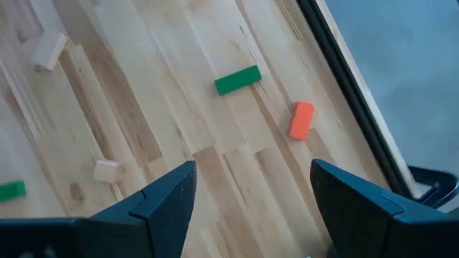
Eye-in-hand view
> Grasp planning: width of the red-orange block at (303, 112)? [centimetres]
3.1
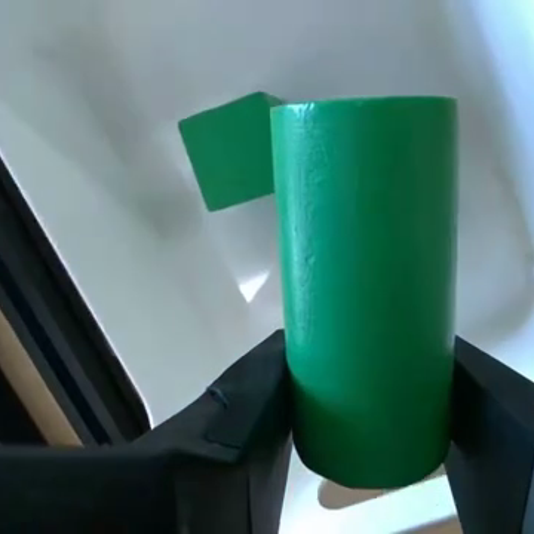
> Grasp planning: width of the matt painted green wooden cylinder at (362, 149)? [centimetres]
2.8
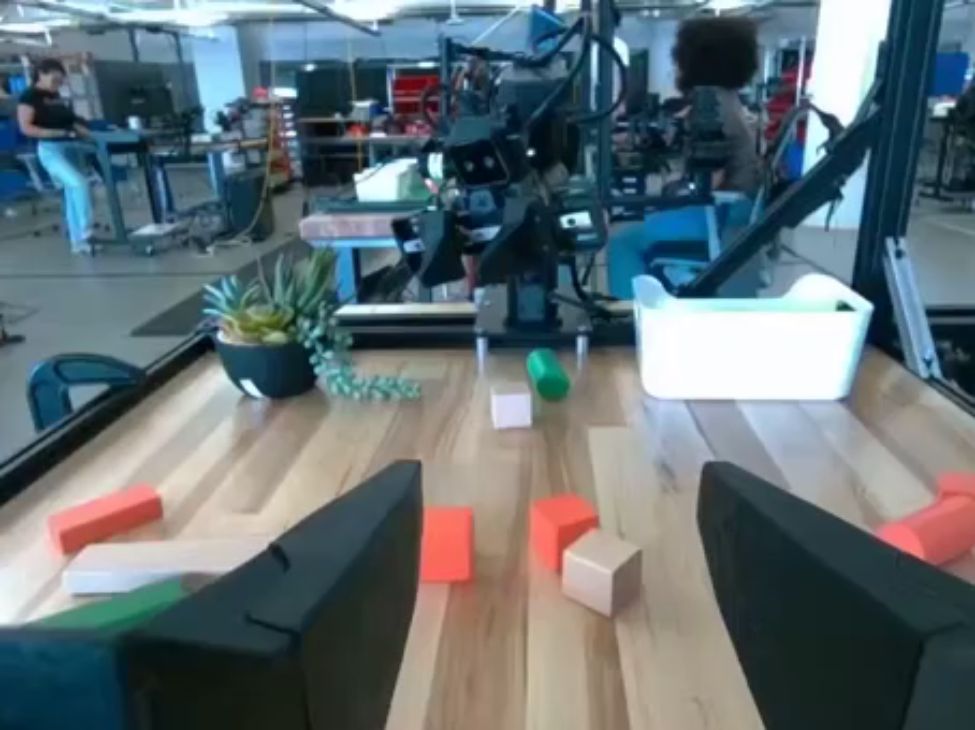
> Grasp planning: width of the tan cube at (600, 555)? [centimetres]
4.2
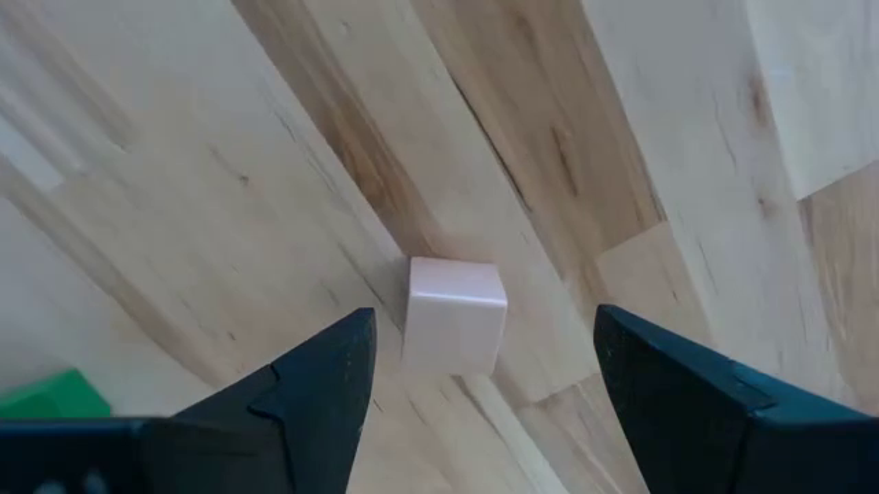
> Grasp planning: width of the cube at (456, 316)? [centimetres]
3.0
